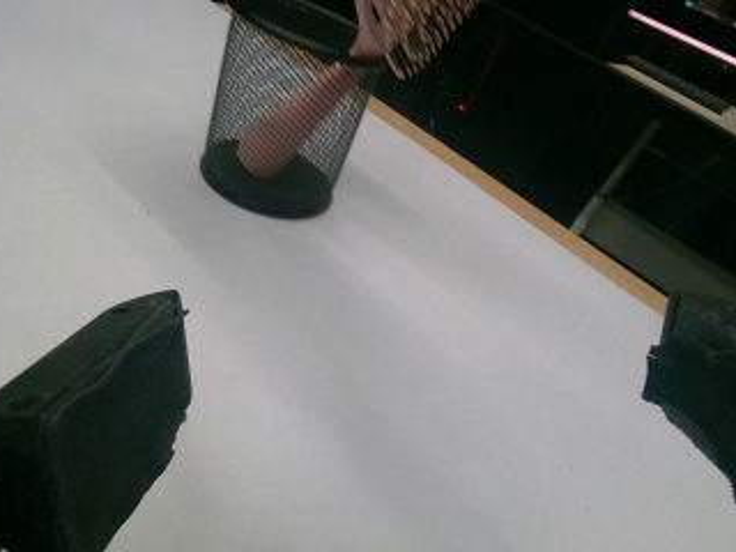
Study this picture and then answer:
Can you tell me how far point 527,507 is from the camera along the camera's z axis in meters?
0.201

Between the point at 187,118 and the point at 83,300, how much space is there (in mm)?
186

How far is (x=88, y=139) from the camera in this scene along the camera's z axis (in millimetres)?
281

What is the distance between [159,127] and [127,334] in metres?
0.285

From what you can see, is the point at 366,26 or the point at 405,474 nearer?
the point at 405,474

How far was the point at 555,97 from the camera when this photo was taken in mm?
1625

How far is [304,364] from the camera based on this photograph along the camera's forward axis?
0.707ft

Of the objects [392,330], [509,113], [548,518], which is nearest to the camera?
[548,518]

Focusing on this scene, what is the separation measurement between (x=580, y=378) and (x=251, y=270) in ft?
0.630

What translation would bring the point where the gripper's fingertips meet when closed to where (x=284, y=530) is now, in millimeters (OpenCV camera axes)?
(-38, 75, 49)

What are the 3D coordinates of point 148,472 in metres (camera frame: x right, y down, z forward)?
(-0.033, 0.030, 0.076)

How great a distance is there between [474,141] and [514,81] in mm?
279

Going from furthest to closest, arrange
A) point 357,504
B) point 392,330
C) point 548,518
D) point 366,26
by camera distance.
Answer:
point 392,330 > point 366,26 > point 548,518 > point 357,504

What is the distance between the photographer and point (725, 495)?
25.0cm

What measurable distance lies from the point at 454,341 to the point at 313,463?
11.1 centimetres

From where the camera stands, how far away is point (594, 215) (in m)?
1.624

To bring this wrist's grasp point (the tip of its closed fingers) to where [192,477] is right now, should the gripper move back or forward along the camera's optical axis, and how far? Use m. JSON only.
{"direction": "forward", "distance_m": 0.050}

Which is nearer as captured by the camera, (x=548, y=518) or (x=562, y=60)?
(x=548, y=518)

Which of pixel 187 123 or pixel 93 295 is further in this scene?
pixel 187 123

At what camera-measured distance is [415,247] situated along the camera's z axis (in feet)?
1.064

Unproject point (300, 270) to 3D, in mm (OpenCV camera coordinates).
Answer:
(-35, -3, 264)

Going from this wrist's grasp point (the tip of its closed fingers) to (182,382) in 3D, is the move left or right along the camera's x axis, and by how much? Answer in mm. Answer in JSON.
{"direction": "left", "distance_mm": 43}

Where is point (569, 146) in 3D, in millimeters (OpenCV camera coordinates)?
(661, -427, 1623)

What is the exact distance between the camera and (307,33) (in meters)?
0.293

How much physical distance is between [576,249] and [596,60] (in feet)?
2.325

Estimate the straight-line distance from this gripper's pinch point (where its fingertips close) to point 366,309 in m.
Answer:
0.148

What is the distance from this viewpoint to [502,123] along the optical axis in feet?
6.188
